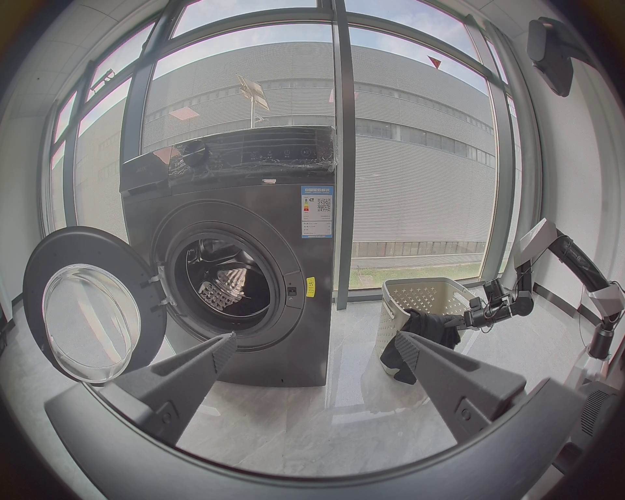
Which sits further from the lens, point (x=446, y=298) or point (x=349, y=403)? Point (x=446, y=298)
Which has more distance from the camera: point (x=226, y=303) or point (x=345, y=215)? Point (x=345, y=215)
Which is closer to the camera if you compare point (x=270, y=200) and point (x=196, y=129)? Point (x=270, y=200)
